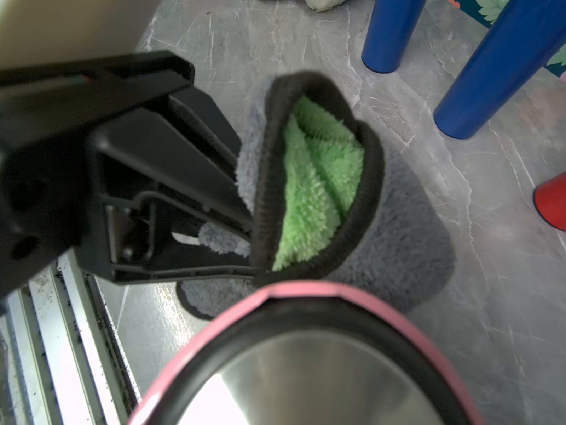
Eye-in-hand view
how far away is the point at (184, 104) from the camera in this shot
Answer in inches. roughly 3.3 in
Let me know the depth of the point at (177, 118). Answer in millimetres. roughly 84 mm
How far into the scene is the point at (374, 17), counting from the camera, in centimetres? roughly 31.2 cm
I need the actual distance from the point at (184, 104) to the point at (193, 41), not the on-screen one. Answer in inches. roughly 16.2 in
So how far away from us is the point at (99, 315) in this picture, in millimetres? roughly 256 mm
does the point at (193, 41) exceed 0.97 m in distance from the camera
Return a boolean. false
